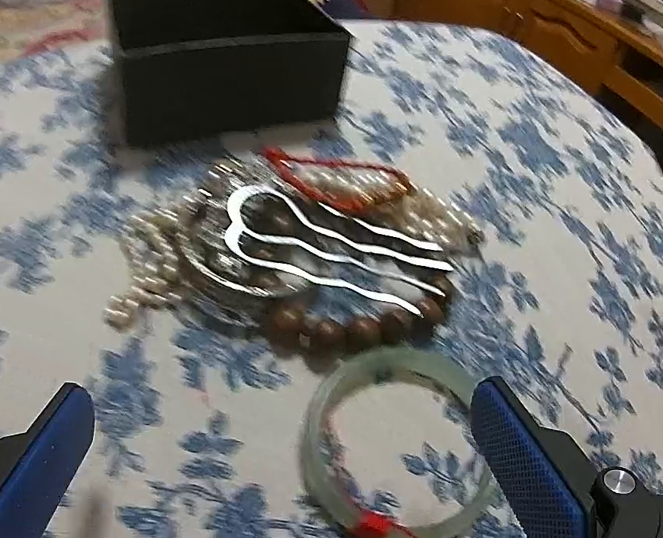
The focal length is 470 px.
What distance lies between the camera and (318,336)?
16.7 centimetres

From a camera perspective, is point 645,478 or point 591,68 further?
point 591,68

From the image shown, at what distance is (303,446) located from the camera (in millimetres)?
146

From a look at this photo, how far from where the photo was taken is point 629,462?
157 mm

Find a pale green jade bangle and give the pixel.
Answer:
(395, 451)

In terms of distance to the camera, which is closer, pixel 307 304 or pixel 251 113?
pixel 307 304

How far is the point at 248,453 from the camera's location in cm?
14.1

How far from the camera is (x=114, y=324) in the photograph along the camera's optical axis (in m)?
0.161

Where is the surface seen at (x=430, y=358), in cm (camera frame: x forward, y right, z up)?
(17.7, 3.9, -3.4)

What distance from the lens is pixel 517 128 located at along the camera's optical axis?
0.318 meters

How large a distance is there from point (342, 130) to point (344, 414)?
175 mm

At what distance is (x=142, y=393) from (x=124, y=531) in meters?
0.049

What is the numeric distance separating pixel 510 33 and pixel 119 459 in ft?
5.376

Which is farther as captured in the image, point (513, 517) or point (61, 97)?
point (61, 97)

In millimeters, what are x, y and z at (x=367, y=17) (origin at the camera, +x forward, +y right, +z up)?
(1229, 119, 731)

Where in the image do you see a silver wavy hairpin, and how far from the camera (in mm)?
(323, 245), 195 mm

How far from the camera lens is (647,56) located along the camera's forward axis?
3.195 ft

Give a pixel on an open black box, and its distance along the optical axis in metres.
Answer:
[227, 59], 0.212 metres

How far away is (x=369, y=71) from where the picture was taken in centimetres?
33.6

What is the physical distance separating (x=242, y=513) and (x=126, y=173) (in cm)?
17.0
